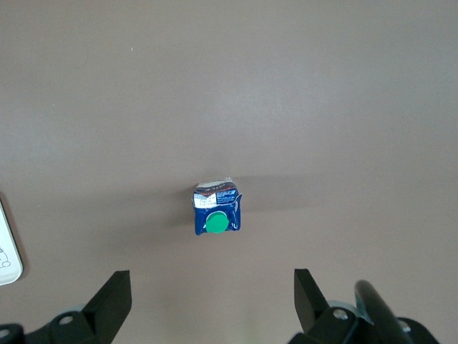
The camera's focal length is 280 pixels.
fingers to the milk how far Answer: ~24.9 centimetres
